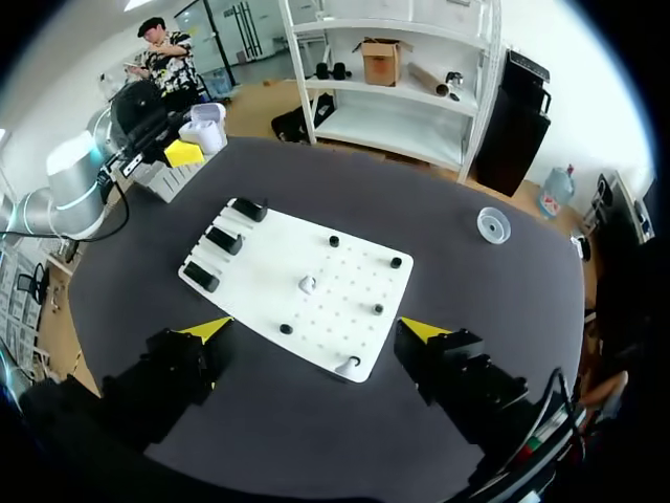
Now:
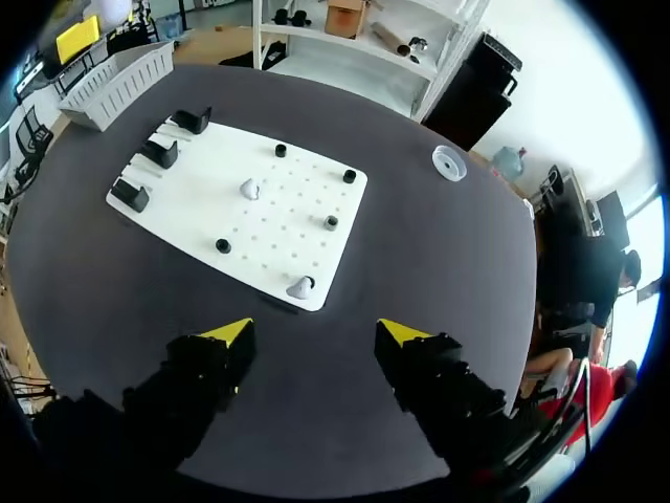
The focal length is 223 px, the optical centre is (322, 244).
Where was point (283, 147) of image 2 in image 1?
[336, 238]
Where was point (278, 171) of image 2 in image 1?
[333, 261]
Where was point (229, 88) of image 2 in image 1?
[282, 169]
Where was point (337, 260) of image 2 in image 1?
[382, 340]
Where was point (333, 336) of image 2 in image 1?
[374, 403]
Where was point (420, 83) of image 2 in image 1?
[464, 120]
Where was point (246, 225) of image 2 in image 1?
[305, 312]
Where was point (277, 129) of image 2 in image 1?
[330, 215]
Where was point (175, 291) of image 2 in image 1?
[244, 360]
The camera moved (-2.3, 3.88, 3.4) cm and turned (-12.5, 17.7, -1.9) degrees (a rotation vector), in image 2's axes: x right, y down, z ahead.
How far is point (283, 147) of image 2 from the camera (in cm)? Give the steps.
In image 1: (336, 238)
Lens distortion: too large to triangulate
Depth ≈ 22.2 cm
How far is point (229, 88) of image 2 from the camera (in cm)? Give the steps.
In image 1: (282, 169)
Lens distortion: too large to triangulate
Depth ≈ 27.3 cm
